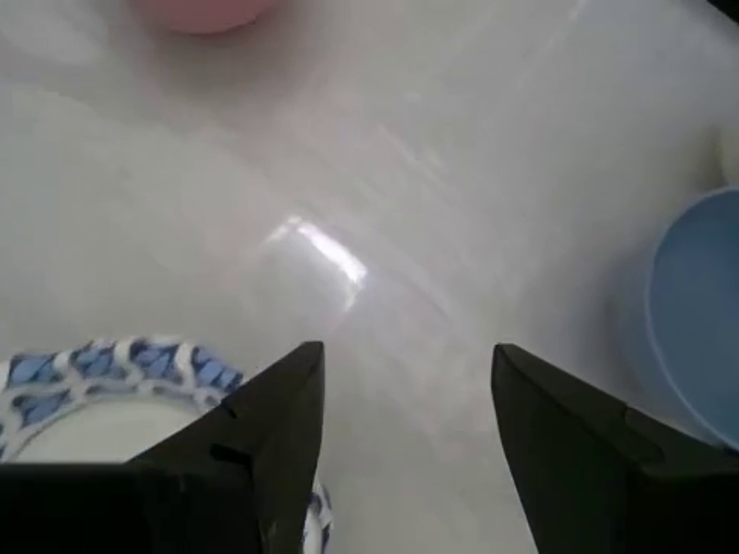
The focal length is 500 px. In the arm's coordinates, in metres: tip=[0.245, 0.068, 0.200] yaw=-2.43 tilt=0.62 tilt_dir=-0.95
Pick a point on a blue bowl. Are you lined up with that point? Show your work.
Blue bowl: pixel (732, 302)
Where the gripper would land if it went straight down: (352, 393)
Error right in the image ≈ 0.263 m
Error up in the image ≈ 0.063 m
Image right, in the arm's axes = (cos(yaw), sin(yaw)) = (cos(-2.43), sin(-2.43)) = (-0.757, -0.653)
Image up, in the arm's axes = (-sin(yaw), cos(yaw)) = (0.653, -0.757)
Move = error right × image right + error up × image up = 0.263 × (-0.757, -0.653) + 0.063 × (0.653, -0.757) = (-0.158, -0.219) m
Goal = tip + move = (0.245, 0.068) + (-0.158, -0.219) = (0.087, -0.151) m
Length of the move = √((-0.158)² + (-0.219)²) = 0.270 m
Lined up (within 0.02 m)? 0.270 ≥ 0.02, so no
